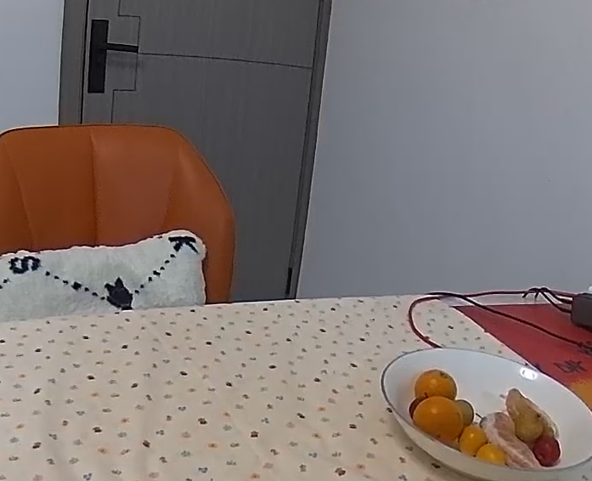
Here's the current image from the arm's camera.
**What's the camera's distance to pixel (x=551, y=262) in feet? No need to be exact.**
The depth is 4 ft.

**Of pixel (x=297, y=135) and pixel (x=69, y=431), which has the smaller depth?**
Pixel (x=69, y=431) is the nearer one.

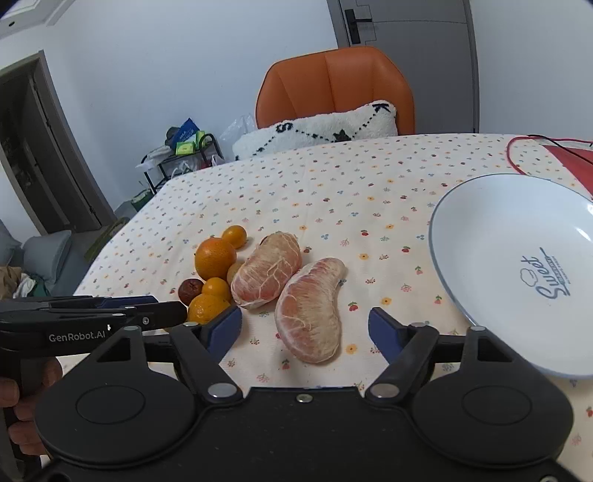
**Of pixel (x=84, y=339) and pixel (x=346, y=279), which has the smaller depth?**
Pixel (x=84, y=339) is the nearer one.

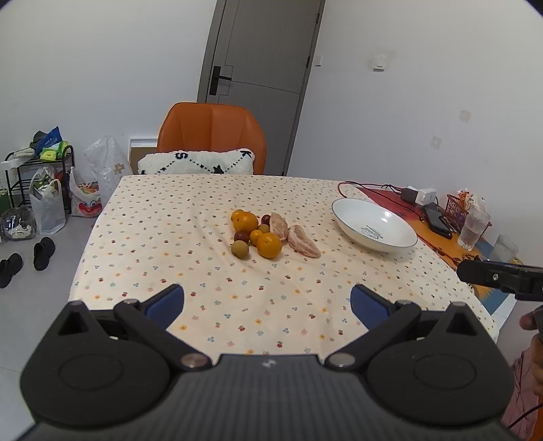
**Of pixel (x=129, y=203) and pixel (x=62, y=138), which has the smaller depth?**
Pixel (x=129, y=203) is the nearer one.

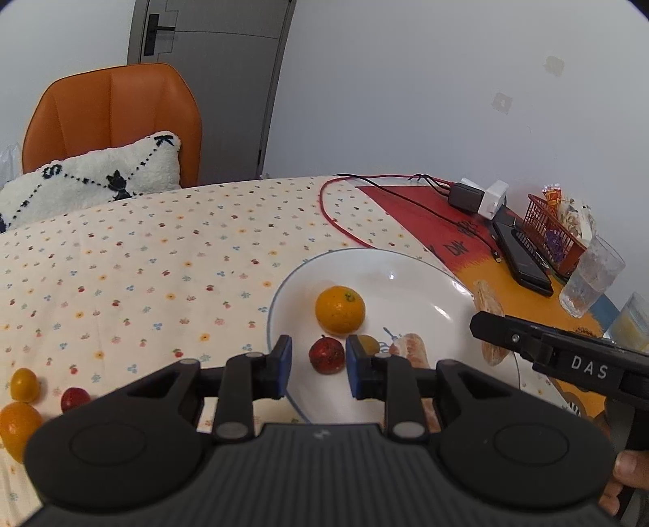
**Of pixel (x=276, y=167) and pixel (x=303, y=399), which has the smaller depth?**
Pixel (x=303, y=399) is the nearer one.

